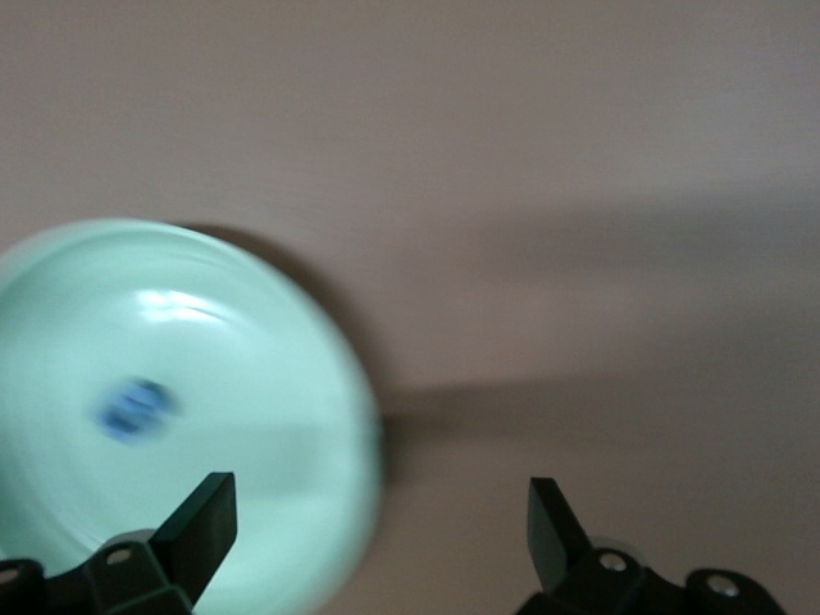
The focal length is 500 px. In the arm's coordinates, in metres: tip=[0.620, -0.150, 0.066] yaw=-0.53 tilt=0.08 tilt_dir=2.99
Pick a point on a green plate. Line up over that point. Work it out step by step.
Green plate: at (121, 310)
Spot straight below the gripper: (403, 428)
Offset right in the picture ≈ -0.129 m
Offset up in the picture ≈ 0.058 m
Picture right, in the arm's axes = (cos(yaw), sin(yaw)) = (cos(-0.53), sin(-0.53)) = (0.863, -0.506)
Picture up, in the arm's axes = (-sin(yaw), cos(yaw)) = (0.506, 0.863)
Move = offset right · picture right + offset up · picture up = -0.129 · (0.863, -0.506) + 0.058 · (0.506, 0.863) = (-0.082, 0.115) m
Goal = tip + move = (0.620, -0.150) + (-0.082, 0.115) = (0.538, -0.035) m
Distance to move = √((-0.082)² + 0.115²) = 0.141 m
Already lined up (within 0.02 m)? 0.141 ≥ 0.02, so no
